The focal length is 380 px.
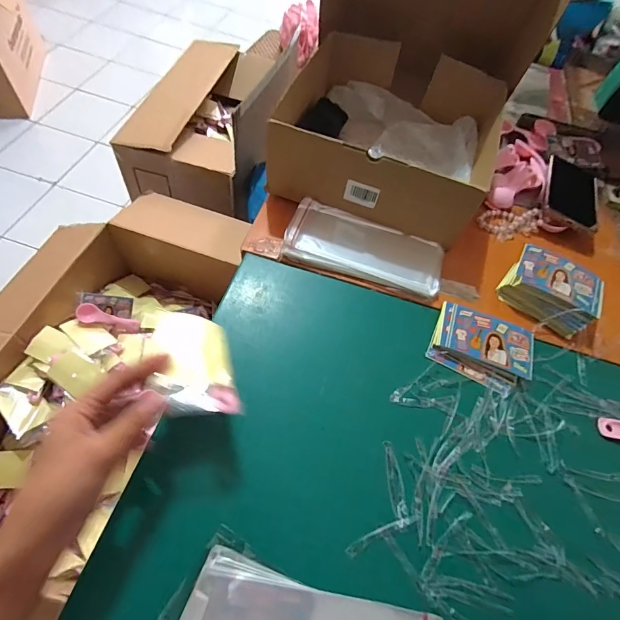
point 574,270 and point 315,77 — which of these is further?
point 315,77

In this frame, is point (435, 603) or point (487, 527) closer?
point (435, 603)

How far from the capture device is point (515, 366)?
40.4 centimetres

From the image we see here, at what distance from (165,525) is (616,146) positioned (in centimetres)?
88.6

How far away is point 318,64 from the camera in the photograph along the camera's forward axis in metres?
0.58

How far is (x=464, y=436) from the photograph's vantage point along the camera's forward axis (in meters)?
0.37

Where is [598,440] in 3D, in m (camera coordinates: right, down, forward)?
(0.294, 0.133, 0.384)

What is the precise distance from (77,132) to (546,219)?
2.05 meters

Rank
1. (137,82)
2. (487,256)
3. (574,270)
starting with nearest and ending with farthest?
(574,270)
(487,256)
(137,82)

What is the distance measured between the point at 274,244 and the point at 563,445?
38.0cm

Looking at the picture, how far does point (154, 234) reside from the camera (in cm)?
84.4

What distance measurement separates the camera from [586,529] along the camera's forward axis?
13.18 inches

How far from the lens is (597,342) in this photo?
43.7 centimetres

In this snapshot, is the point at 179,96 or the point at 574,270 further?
the point at 179,96

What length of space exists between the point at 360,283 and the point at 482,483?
0.24m

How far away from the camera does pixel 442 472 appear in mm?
347

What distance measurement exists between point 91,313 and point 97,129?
1524 mm

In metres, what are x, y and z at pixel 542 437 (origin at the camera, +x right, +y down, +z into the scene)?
(0.232, 0.127, 0.376)

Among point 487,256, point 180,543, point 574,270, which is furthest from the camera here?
point 487,256

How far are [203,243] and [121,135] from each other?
13.88 inches

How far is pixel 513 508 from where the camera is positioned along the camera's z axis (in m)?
0.34

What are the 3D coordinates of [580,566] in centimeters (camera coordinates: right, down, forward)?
(22.9, 21.7, 31.9)

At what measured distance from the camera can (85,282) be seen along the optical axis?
31.40 inches
